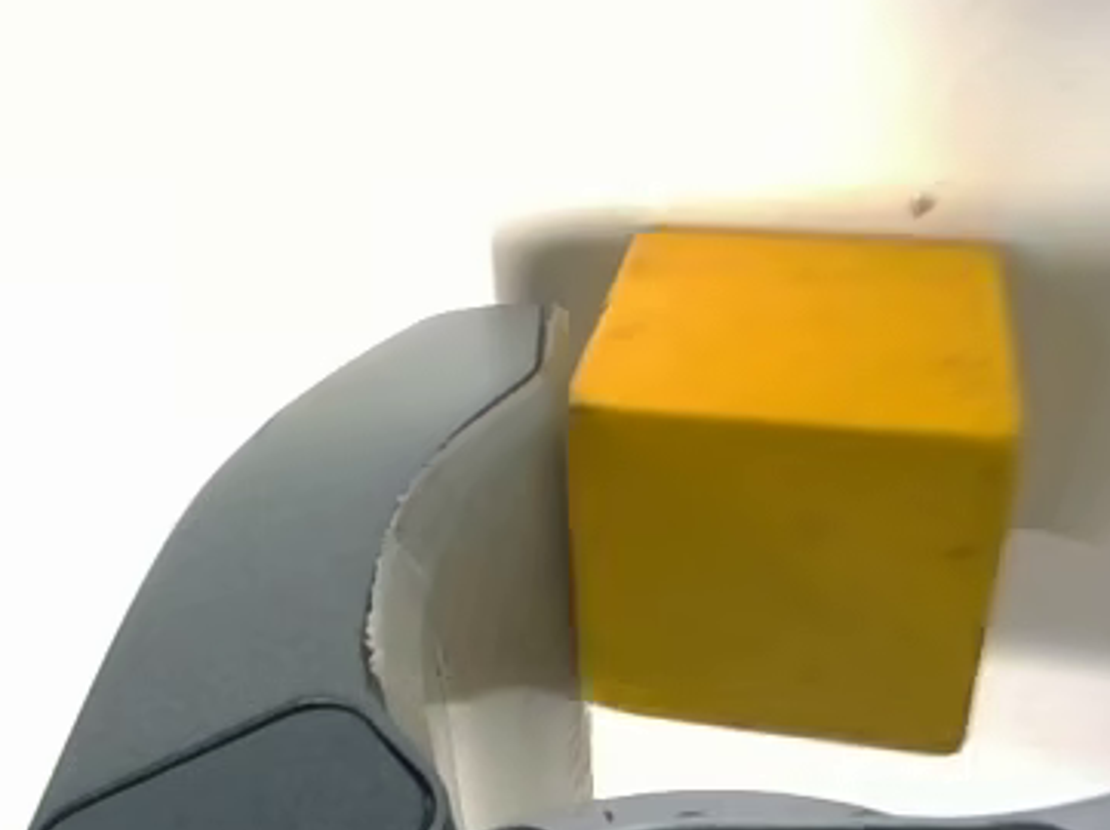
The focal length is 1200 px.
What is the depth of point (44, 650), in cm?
20.9
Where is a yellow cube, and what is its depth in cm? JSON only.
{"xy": [791, 401], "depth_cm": 10.3}
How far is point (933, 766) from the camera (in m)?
0.178
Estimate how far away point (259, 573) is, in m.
0.084
